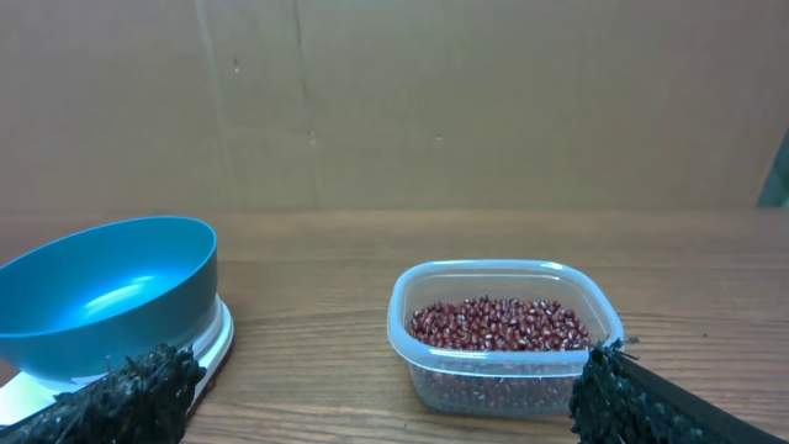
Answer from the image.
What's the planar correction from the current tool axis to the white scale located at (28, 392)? Aligning the claw with the white scale located at (28, 392) in the tool frame takes 27.7 cm to the left and 17.5 cm down.
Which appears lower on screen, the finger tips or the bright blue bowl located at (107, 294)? The finger tips are lower in the camera image.
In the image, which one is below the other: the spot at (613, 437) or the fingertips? In the image, the spot at (613, 437) is below the fingertips.
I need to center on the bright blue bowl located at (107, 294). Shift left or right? Compared with the jaws, the bright blue bowl located at (107, 294) is off to the left.
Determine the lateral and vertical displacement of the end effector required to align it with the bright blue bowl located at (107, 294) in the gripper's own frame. The sideways and vertical offset from the gripper's axis to the bright blue bowl located at (107, 294) is 26.7 cm to the left and 14.6 cm down.
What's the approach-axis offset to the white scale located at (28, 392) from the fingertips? Along the gripper's pointing direction, the white scale located at (28, 392) lies ahead of the fingertips by 14.8 cm.
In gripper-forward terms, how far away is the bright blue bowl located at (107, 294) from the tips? In the gripper's forward direction, the gap from the tips to the bright blue bowl located at (107, 294) measures 23.6 cm.
